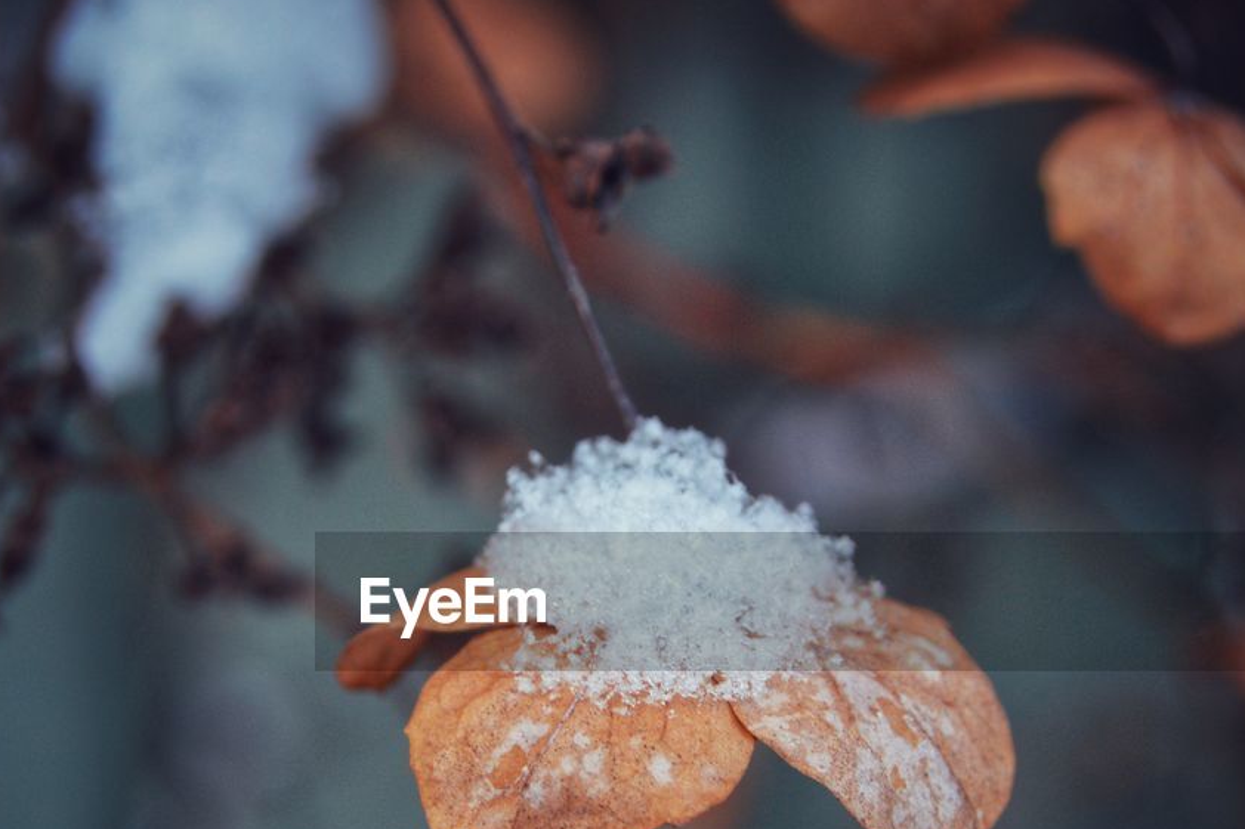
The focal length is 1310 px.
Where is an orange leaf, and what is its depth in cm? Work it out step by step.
Pixel: (559, 763)
Edges: (408, 751), (741, 775)
Apparent size = sqrt((741 - 408)^2 + (775 - 751)^2) = 334 px
True size: about 1.7 cm
Depth = focal length * true size / apparent size = 1310 * 1.7 / 334 = 6.7 cm
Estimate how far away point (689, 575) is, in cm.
7.5
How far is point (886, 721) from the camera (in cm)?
6.8
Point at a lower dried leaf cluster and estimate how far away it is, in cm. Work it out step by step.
Pixel: (695, 751)
Edges: (411, 751), (1009, 735)
Apparent size = sqrt((1009 - 411)^2 + (751 - 735)^2) = 598 px
True size: about 3.0 cm
Depth = focal length * true size / apparent size = 1310 * 3.0 / 598 = 6.6 cm
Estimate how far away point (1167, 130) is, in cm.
9.3
